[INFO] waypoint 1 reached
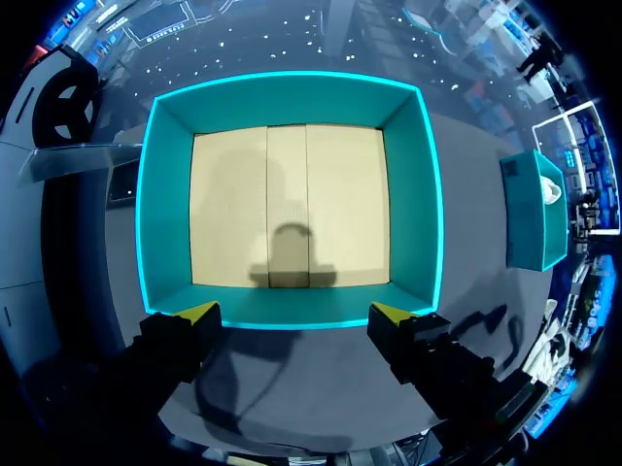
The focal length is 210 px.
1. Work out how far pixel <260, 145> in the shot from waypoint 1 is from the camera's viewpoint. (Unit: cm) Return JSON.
{"answer_cm": 32.8}
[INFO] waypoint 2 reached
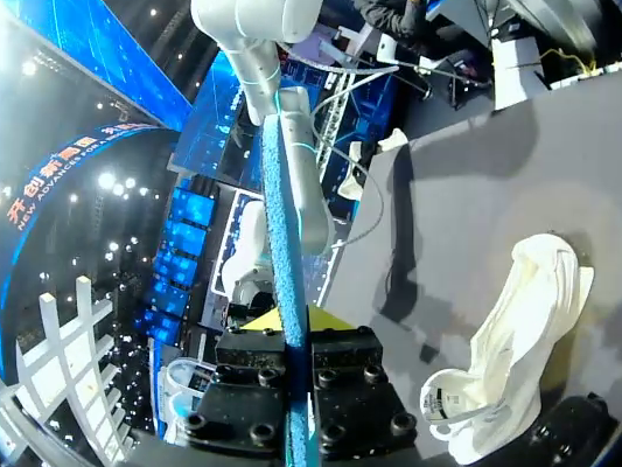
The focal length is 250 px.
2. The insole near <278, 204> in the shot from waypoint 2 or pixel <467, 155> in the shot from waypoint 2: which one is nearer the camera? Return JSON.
{"answer": "insole near <278, 204> in the shot from waypoint 2"}
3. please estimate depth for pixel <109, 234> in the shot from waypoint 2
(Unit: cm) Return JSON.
{"answer_cm": 426.7}
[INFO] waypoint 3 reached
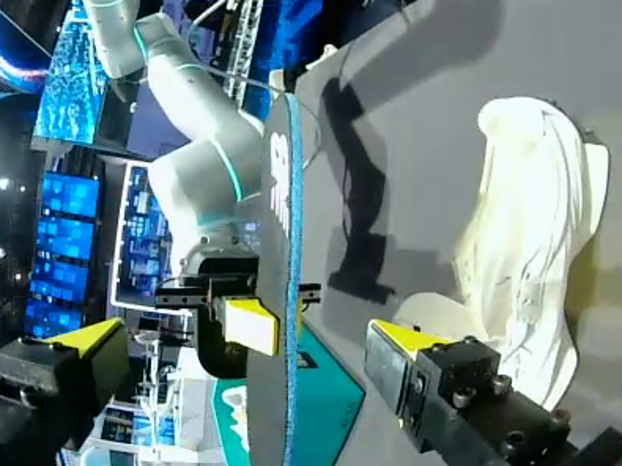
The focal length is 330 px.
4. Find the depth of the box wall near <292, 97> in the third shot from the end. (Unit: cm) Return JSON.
{"answer_cm": 24.6}
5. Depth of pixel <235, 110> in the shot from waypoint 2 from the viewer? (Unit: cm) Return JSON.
{"answer_cm": 212.9}
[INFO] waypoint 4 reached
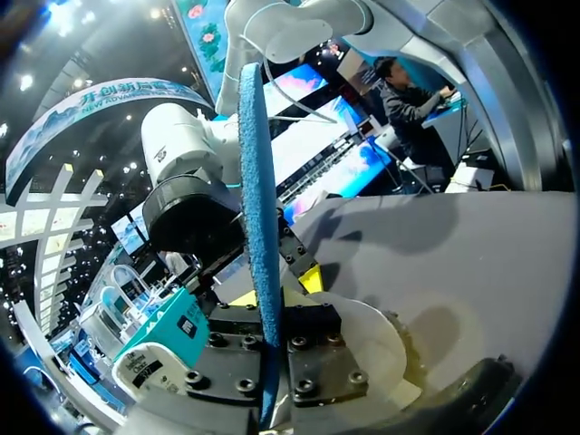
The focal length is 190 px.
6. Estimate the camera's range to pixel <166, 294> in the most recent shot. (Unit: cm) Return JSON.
{"answer_cm": 439.3}
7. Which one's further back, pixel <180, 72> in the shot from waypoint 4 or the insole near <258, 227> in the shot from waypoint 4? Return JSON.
{"answer": "pixel <180, 72> in the shot from waypoint 4"}
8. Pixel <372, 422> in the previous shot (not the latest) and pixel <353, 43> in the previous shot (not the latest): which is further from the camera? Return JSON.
{"answer": "pixel <353, 43> in the previous shot (not the latest)"}
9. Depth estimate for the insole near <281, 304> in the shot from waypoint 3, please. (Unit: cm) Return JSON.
{"answer_cm": 16.0}
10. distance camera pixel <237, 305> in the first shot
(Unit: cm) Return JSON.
{"answer_cm": 24.7}
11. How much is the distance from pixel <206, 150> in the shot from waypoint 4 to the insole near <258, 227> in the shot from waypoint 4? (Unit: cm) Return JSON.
{"answer_cm": 18.7}
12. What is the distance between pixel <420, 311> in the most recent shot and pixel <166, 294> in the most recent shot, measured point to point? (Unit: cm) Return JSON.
{"answer_cm": 587.3}
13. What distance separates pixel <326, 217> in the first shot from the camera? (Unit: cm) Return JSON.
{"answer_cm": 33.5}
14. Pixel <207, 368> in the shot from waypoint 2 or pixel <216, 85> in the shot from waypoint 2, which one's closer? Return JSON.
{"answer": "pixel <216, 85> in the shot from waypoint 2"}
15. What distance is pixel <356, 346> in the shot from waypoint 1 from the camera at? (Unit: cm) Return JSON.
{"answer_cm": 34.4}
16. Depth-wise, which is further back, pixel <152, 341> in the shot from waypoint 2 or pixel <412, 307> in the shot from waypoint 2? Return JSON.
{"answer": "pixel <152, 341> in the shot from waypoint 2"}
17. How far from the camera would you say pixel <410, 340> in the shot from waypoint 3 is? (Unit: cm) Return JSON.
{"answer_cm": 8.6}
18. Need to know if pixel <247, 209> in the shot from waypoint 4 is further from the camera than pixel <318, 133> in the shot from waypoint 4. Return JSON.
{"answer": false}
